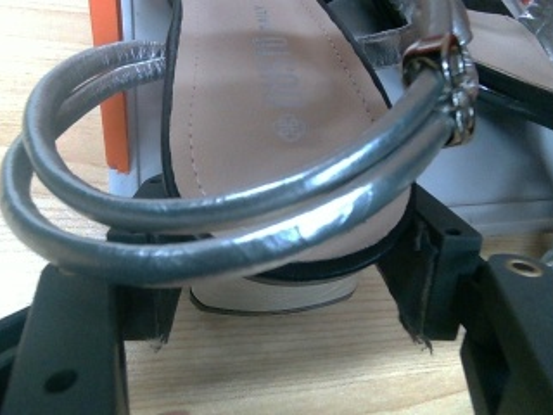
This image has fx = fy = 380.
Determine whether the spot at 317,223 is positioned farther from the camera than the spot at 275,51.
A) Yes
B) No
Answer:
B) No
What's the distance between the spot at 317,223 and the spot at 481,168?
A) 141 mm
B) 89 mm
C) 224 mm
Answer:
A) 141 mm
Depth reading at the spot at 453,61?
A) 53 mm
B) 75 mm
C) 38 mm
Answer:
B) 75 mm
